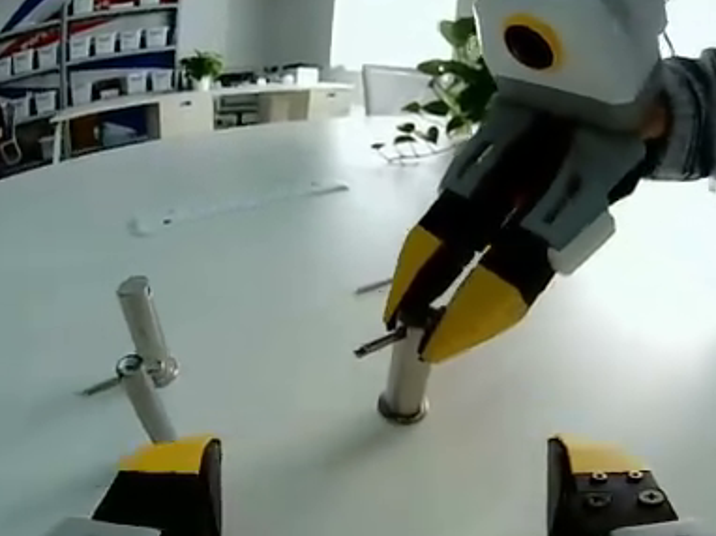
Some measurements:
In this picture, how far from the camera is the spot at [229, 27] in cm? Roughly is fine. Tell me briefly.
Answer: About 446 cm.
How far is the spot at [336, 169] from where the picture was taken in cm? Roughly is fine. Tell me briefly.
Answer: About 64 cm.
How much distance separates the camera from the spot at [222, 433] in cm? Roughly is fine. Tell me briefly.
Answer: 19 cm from the camera.
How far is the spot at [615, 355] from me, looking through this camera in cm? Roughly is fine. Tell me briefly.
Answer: 25 cm or so.
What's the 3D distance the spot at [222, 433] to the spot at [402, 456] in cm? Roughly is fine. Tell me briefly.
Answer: Around 9 cm.
